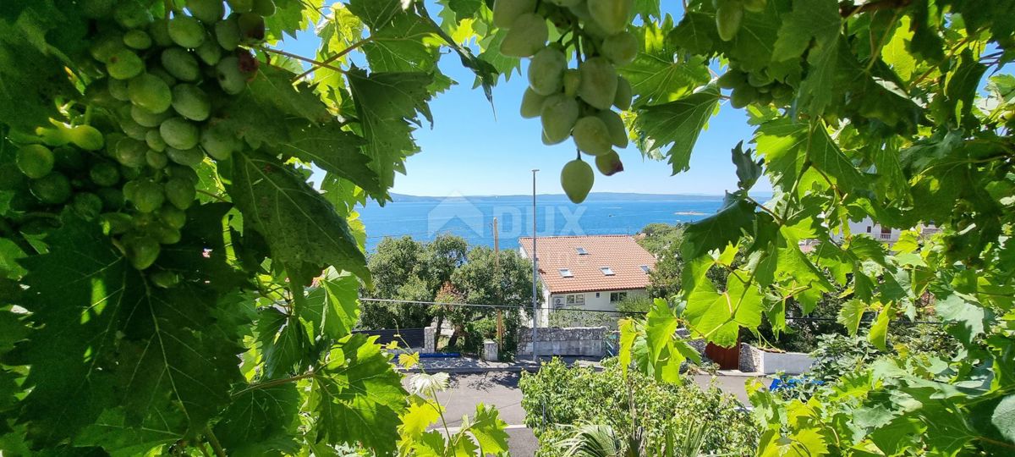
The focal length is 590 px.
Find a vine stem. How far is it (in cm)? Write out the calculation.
Pixel: (301, 59)
Opposite edges: (257, 46), (346, 71)
Size in pixels = sqrt((346 - 257)^2 + (71 - 46)^2) = 92 px
Physical size: about 8.7 cm
Distance from the camera = focal length * physical size / size in pixels = 590 * 8.7 / 92 = 55.8 cm
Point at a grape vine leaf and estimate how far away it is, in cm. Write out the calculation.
Pixel: (293, 217)
Opposite edges: (233, 161), (367, 283)
Size in pixels = sqrt((367 - 233)^2 + (283 - 161)^2) = 181 px
Physical size: about 16.2 cm
Distance from the camera = focal length * physical size / size in pixels = 590 * 16.2 / 181 = 52.8 cm
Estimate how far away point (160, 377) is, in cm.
51.0
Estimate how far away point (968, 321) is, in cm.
75.6
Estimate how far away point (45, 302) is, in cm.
50.5
